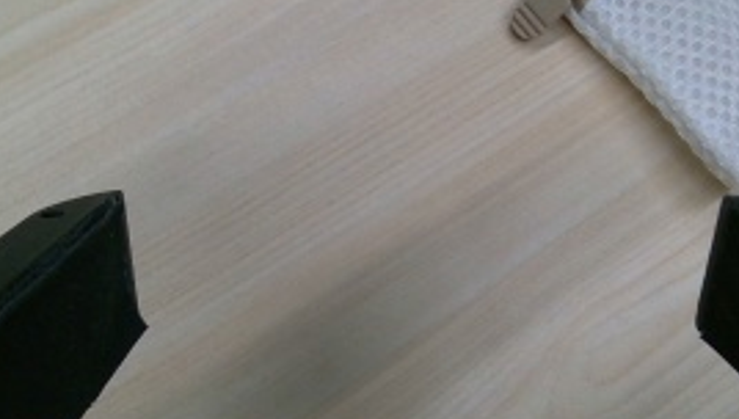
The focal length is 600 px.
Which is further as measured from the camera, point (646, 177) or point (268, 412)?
point (646, 177)

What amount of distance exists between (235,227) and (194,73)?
0.043 meters

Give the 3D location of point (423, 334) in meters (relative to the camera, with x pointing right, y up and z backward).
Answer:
(0.014, -0.032, -0.154)

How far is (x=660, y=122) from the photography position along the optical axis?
0.566ft

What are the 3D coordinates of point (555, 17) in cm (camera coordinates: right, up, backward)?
(5.3, 5.4, -16.9)

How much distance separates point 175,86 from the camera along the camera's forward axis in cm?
15.9

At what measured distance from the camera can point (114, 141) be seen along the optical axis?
15.4cm

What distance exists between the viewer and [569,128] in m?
0.169

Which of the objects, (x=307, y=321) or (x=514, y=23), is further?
(x=514, y=23)

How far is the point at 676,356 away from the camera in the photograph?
0.160 m

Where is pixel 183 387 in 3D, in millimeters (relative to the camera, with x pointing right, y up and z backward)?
(-45, -43, -146)

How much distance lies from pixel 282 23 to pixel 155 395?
10.2cm

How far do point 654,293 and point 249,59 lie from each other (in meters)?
0.128

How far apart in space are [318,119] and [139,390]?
3.21 inches

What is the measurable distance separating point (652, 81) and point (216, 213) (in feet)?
0.416

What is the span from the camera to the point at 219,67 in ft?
0.528

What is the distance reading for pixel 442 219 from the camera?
0.525 feet

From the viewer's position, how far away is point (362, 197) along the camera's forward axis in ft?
0.521

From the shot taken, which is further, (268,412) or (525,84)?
(525,84)

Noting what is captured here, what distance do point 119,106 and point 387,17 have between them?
7.6 centimetres

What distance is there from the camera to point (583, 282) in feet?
0.529
